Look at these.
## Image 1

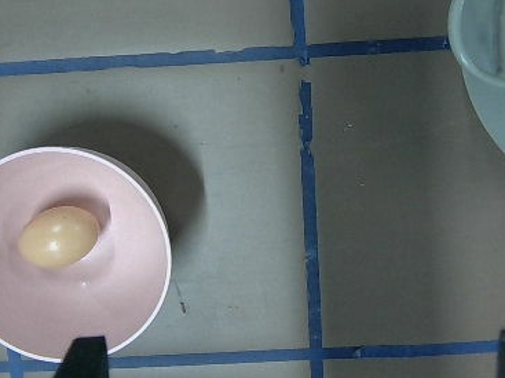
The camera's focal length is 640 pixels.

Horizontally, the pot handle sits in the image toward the right.
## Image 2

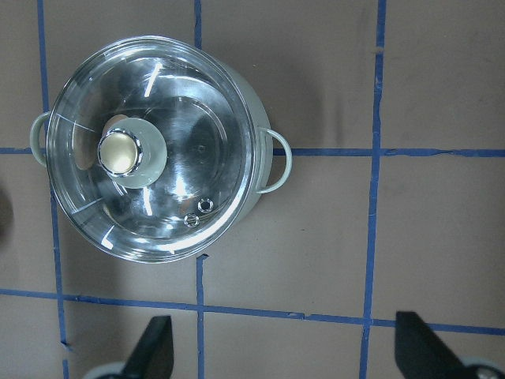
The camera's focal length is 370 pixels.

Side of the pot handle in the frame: left.
